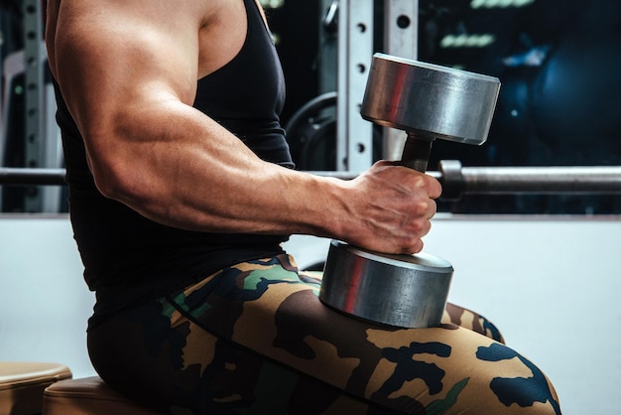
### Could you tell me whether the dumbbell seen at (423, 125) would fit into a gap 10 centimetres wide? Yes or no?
no

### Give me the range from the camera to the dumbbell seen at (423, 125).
45.8 inches

